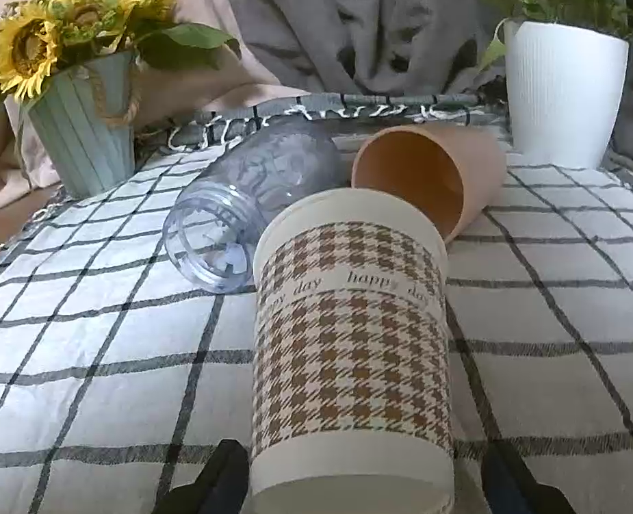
Prompt: The surface at (215, 220) — depth (inches)?
Response: 8.3 in

Prompt: At what distance from the camera does the surface at (188, 150) appear (inches)?
Response: 21.9 in

Prompt: Now find how far the surface at (363, 176) is from the surface at (215, 220). Give it in inches.
Response: 3.6 in

